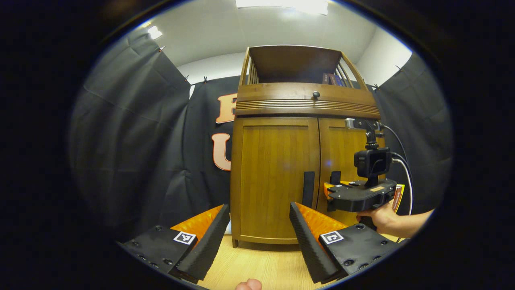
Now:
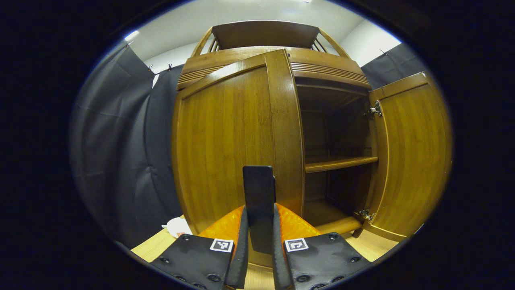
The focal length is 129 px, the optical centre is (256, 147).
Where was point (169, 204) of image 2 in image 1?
[196, 206]
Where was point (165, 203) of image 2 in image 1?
[193, 204]
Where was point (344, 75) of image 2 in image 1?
[360, 109]
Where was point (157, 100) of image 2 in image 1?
[194, 111]
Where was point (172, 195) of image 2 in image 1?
[201, 197]
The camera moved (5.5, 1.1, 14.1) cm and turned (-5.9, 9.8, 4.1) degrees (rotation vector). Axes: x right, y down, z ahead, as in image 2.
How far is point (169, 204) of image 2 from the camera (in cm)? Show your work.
Same point in image 1: (196, 206)
Lens distortion: too large to triangulate
Depth ≈ 77.2 cm
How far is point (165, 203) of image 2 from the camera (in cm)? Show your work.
Same point in image 1: (193, 204)
Lens distortion: too large to triangulate
Depth ≈ 73.9 cm
